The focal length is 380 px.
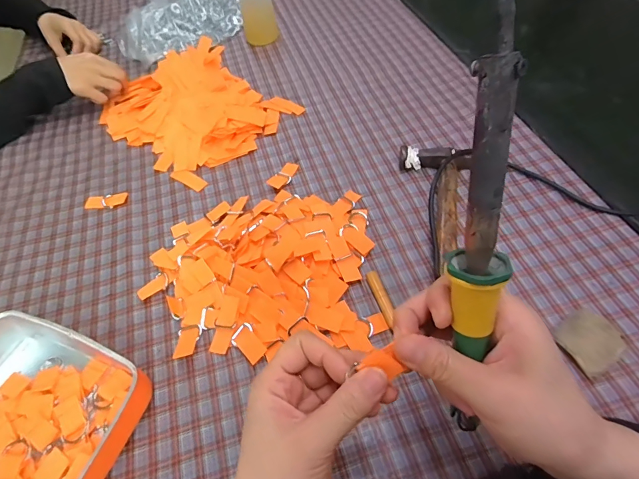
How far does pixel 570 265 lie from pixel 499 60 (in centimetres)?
35.1

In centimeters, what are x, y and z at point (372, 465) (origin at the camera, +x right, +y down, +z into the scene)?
(4.4, 19.2, 32.4)

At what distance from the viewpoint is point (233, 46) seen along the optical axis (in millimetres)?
738

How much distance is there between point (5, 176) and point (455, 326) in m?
0.663

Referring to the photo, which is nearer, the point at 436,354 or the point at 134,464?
the point at 436,354

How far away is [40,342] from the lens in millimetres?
399

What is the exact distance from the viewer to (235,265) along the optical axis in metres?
0.415

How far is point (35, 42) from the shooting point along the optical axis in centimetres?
77.7

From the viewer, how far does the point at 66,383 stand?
0.369 meters

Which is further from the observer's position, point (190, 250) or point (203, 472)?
point (190, 250)

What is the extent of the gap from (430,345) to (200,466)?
0.798 ft

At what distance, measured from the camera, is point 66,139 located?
0.600m

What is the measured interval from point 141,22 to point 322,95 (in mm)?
396

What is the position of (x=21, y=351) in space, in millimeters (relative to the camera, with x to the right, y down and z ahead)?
(-319, 120, 399)

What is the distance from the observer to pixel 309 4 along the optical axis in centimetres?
82.2

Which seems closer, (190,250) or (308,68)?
(190,250)

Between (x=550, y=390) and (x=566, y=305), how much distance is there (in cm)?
23.7

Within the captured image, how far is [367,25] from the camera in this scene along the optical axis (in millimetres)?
762

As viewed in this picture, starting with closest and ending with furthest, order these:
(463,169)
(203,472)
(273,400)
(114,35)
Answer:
(273,400)
(203,472)
(463,169)
(114,35)

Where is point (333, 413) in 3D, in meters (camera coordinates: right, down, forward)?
(0.007, 0.097, 0.212)

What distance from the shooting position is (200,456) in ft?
1.098

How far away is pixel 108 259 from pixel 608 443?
49.9 centimetres

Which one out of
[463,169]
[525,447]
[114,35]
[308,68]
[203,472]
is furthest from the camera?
[114,35]
